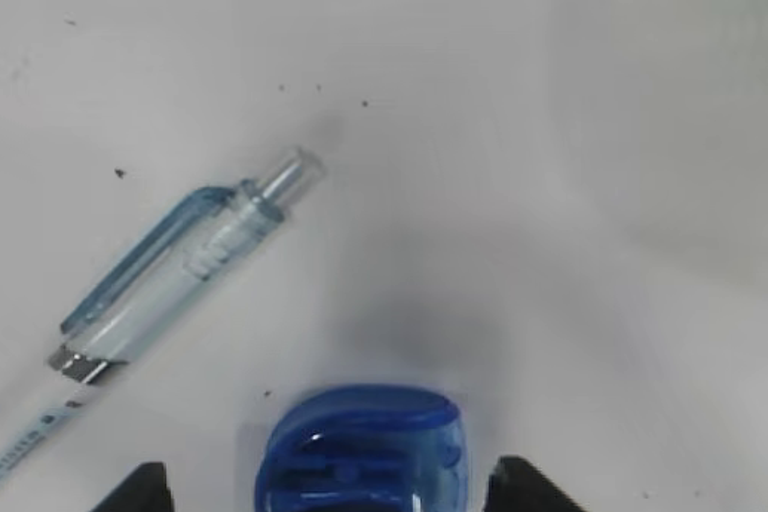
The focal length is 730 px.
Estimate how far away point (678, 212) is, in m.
0.140
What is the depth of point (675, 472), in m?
0.152
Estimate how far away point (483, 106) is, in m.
0.137
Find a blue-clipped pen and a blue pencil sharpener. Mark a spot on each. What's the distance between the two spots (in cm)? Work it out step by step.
Blue-clipped pen: at (107, 342), depth ≈ 14.2 cm
Blue pencil sharpener: at (361, 487), depth ≈ 13.8 cm
Offset across the image ≈ 5.6 cm
Depth offset = 14.2 - 13.8 = 0.4 cm
Total distance = √(offset across the image² + depth offset²) = √(5.6² + 0.4²) = 5.6 cm
